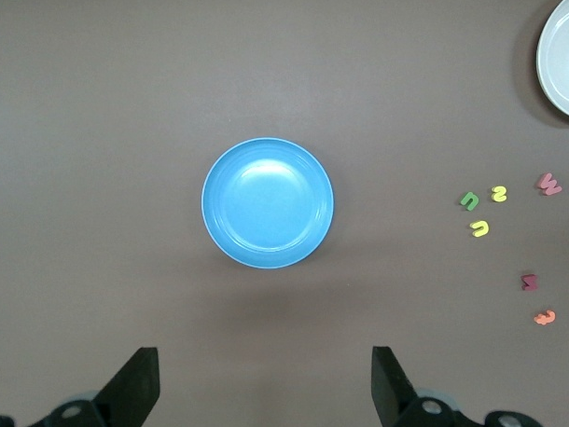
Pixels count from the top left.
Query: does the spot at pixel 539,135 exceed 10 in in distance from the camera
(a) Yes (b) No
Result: a
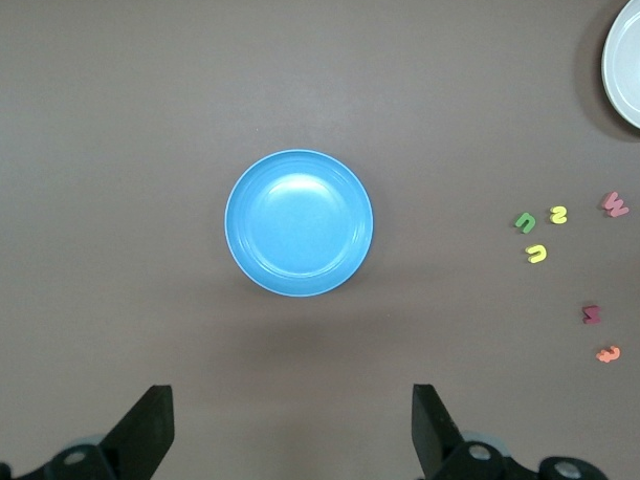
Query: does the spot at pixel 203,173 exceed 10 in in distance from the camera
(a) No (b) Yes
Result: b
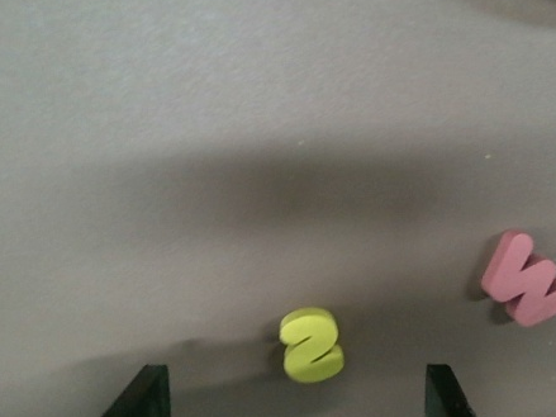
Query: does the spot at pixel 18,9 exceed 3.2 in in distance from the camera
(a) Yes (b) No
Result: a
